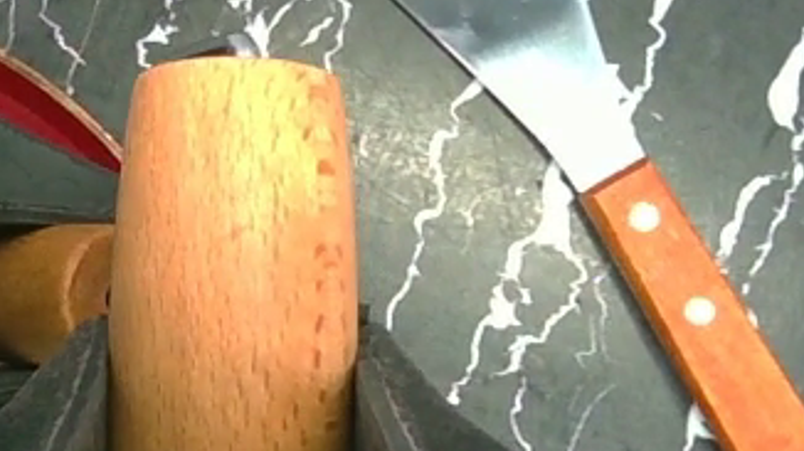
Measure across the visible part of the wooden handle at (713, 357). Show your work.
True span: about 2.5 cm
Opposite edges: (680, 376), (758, 333)
Span in pixels = sqrt((758 - 680)^2 + (376 - 333)^2) = 89 px
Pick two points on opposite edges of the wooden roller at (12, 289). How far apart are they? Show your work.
True span: about 2.0 cm
Opposite edges: (12, 237), (12, 363)
Span in pixels = 363 - 237 = 126 px
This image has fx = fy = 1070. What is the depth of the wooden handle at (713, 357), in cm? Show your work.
Distance = focal length * true span / span in pixels = 1070 * 2.5 / 89 = 30.1 cm
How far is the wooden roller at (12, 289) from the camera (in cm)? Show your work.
Distance = focal length * true span / span in pixels = 1070 * 2.0 / 126 = 17.0 cm
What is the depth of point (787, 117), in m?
0.318
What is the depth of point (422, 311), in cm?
32.1
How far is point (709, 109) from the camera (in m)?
0.319
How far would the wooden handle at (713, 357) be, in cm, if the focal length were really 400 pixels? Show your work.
Distance = focal length * true span / span in pixels = 400 * 2.5 / 89 = 11.2 cm
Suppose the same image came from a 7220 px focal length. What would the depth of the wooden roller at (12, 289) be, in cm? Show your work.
Distance = focal length * true span / span in pixels = 7220 * 2.0 / 126 = 114.6 cm
